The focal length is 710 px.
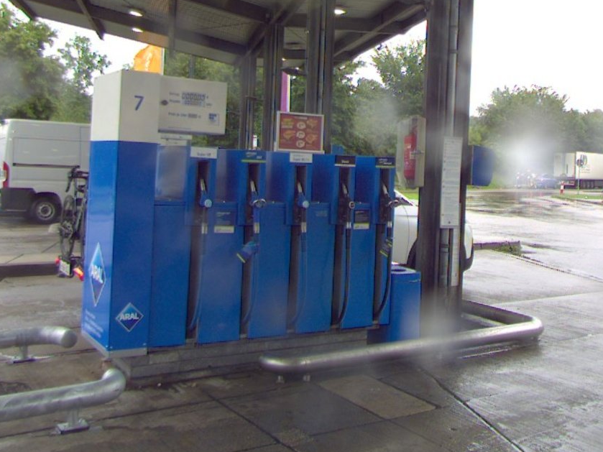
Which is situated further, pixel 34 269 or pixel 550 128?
pixel 550 128

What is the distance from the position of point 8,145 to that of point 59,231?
1087cm

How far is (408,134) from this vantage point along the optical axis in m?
6.23

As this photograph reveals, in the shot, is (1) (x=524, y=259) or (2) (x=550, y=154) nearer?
(1) (x=524, y=259)

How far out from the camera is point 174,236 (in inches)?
192

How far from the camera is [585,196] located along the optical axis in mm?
45952

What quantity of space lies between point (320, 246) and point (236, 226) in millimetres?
710

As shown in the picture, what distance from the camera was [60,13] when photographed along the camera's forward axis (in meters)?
23.8

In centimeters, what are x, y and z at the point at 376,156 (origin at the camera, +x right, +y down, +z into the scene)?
(61, -54, 569)

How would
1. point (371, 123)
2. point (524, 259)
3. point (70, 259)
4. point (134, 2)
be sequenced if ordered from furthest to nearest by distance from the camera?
point (371, 123) → point (134, 2) → point (524, 259) → point (70, 259)

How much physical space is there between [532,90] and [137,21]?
6397 cm

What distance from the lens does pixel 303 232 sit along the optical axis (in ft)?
17.7

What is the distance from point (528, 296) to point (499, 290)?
1.75ft

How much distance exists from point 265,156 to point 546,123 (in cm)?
7710

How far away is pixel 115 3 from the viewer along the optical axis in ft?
67.1

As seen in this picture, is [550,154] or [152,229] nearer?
[152,229]

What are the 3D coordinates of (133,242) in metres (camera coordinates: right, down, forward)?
(-1.10, 0.10, 4.70)

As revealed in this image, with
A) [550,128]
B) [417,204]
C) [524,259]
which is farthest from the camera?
[550,128]

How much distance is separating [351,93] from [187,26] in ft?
106

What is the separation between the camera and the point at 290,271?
5341 millimetres

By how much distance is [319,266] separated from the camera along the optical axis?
5518mm

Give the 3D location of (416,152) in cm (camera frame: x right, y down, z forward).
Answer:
(103, -64, 629)

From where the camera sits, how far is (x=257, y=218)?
204 inches
